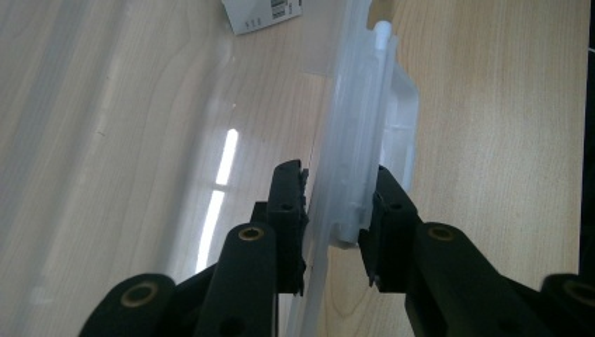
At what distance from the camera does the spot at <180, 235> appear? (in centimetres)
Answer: 17.3
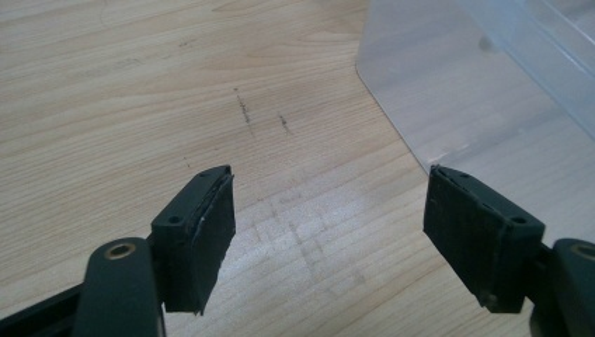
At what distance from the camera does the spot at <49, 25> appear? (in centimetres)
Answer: 22.6
